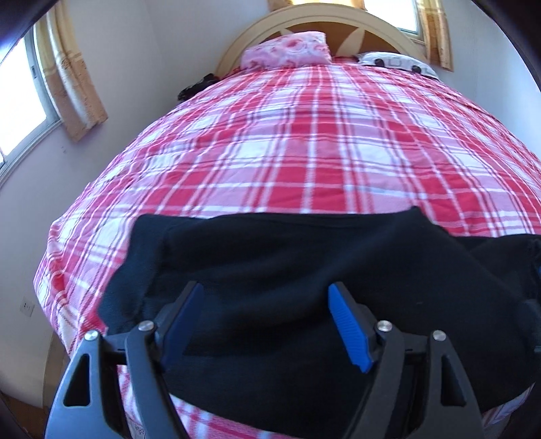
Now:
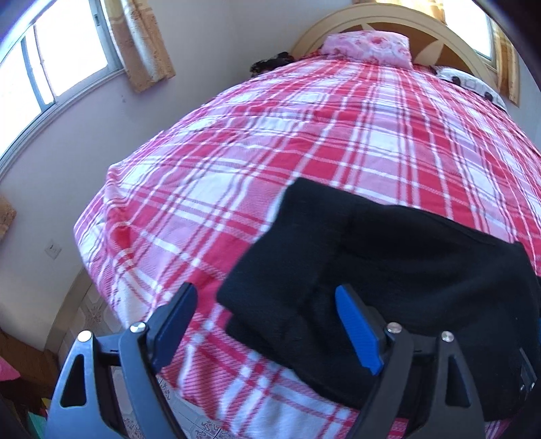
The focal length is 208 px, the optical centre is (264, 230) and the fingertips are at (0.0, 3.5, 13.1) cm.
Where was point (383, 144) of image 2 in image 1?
[251, 152]
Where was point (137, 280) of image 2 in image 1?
[69, 313]
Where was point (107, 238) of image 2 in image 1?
[50, 285]
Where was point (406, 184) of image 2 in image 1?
[258, 188]
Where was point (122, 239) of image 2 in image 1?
[58, 284]
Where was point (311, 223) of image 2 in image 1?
[143, 251]
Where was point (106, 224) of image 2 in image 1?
[49, 274]
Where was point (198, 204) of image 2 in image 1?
[100, 248]
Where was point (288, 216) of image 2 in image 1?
[132, 248]
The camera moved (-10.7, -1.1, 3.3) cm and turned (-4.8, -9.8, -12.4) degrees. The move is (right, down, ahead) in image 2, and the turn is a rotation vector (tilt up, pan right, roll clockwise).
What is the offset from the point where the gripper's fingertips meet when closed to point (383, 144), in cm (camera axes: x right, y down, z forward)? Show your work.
Same point in image 1: (251, 152)
Lens distortion: too large to triangulate
Depth by eye ≈ 22.6 cm
Right of the camera ≈ 15.9 cm
Down from the camera ≈ -11.6 cm
From the fingertips = (right, down, depth) - fingertips = (15.9, -11.6, 22.6) - (0.0, 3.5, 13.1) = (15.9, -15.1, 9.5) cm
Is that point where the fingertips would close? no
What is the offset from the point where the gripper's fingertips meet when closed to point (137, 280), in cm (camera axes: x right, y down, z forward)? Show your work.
Same point in image 1: (69, 313)
Lens distortion: too large to triangulate
Depth by eye ≈ 16.9 cm
Right of the camera ≈ -12.2 cm
Down from the camera ≈ 4.8 cm
From the fingertips = (right, down, depth) - fingertips = (-12.2, 4.8, 16.9) - (0.0, 3.5, 13.1) = (-12.2, 1.3, 3.8) cm
Is that point where the fingertips would close? no
